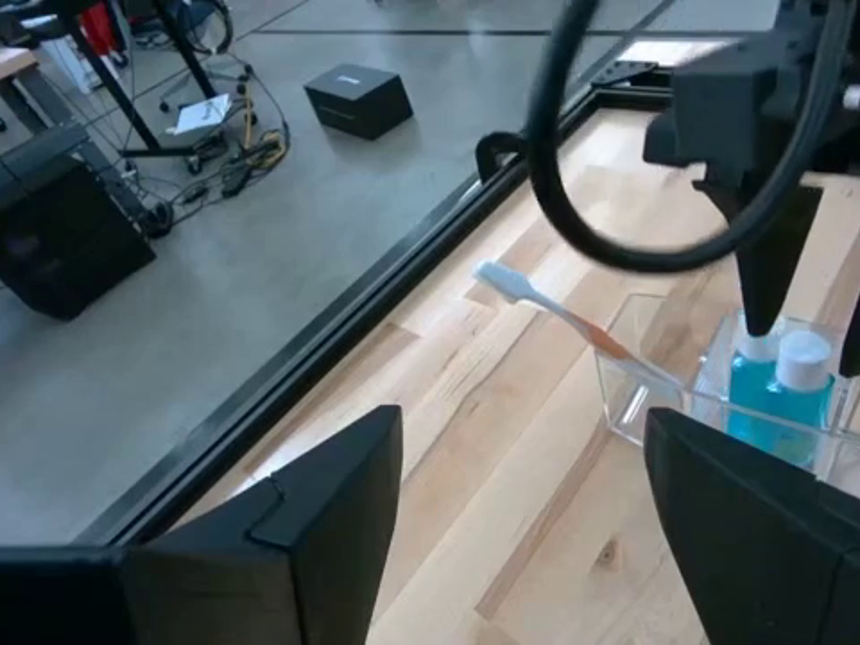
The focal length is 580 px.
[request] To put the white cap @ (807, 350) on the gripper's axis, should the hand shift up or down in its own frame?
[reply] For pointing at the white cap @ (807, 350), the required vertical shift in the gripper frame is down.
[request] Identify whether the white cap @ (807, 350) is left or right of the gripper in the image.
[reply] For alignment with the white cap @ (807, 350), the direction of travel is right.
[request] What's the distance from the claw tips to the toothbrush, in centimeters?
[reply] Measured at the fingertips, my distance to the toothbrush is 19.0 centimetres.
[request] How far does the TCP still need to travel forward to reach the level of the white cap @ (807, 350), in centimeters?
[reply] Counting only the direction the gripper points, the white cap @ (807, 350) is ahead of the jaw tips by 16.5 centimetres.
